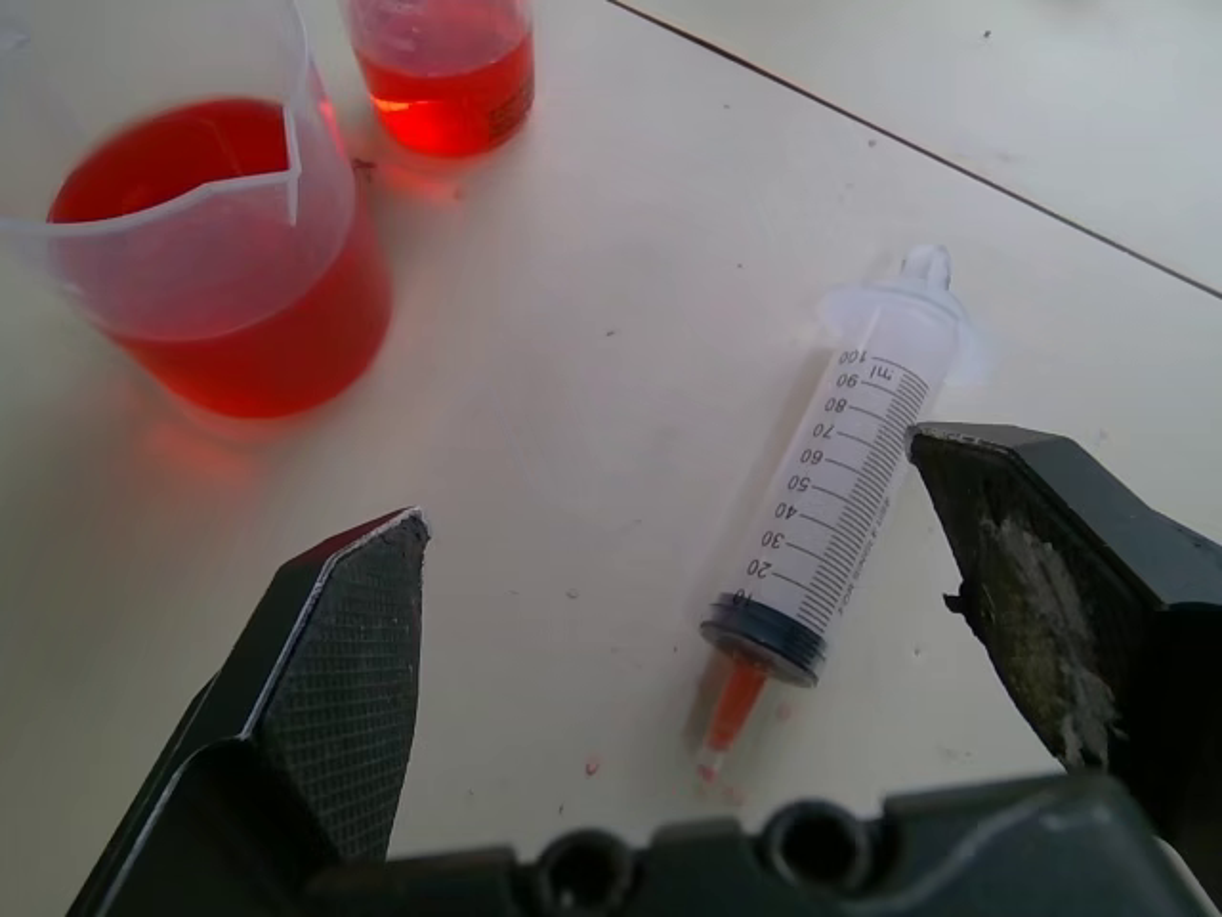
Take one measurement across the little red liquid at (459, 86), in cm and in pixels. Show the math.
Actual span ≈ 5.5 cm
Edges: (378, 114), (532, 62)
Span in the image = sqrt((532 - 378)^2 + (114 - 62)^2) = 163 px
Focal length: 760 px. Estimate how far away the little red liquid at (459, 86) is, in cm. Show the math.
Distance from the camera = focal length * actual span / span in the image = 760 * 5.5 / 163 = 25.6 cm
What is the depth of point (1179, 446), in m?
0.261
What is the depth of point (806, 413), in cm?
23.8
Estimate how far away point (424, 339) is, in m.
0.237
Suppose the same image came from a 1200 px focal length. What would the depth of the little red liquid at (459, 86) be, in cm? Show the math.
Distance from the camera = focal length * actual span / span in the image = 1200 * 5.5 / 163 = 40.5 cm
